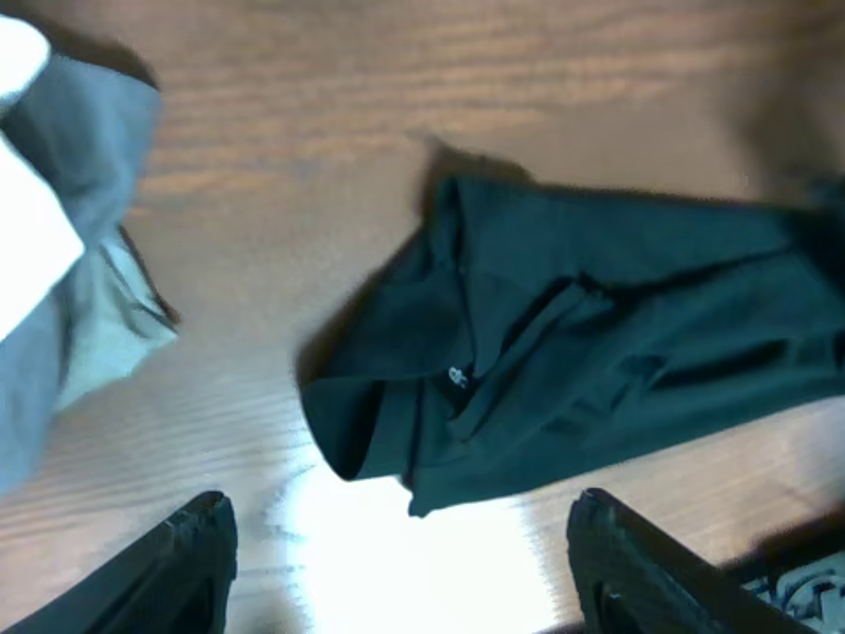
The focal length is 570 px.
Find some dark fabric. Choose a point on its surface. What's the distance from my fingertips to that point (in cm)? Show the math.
Where the fingertips would meet: at (397, 520), depth ≈ 9.5 cm
Dark fabric: at (588, 324), depth ≈ 37.8 cm
Forward = object depth - fingertip depth = 37.8 - 9.5 = 28.3 cm
Right of the fingertips ≈ 12.3 cm
Down from the fingertips ≈ -2.9 cm
Straight-line distance = sqrt(forward^2 + right^2 + down^2) = sqrt(28.3^2 + 12.3^2 + (-2.9)^2) = 31.0 cm
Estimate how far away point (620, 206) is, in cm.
40.1
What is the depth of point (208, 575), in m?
0.08
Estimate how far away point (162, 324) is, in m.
0.34
